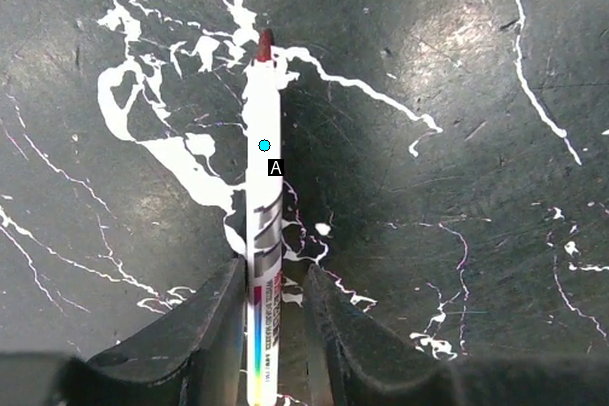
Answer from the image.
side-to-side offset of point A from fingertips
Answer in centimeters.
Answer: left by 0.2
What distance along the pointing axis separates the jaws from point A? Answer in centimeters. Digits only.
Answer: 1.0
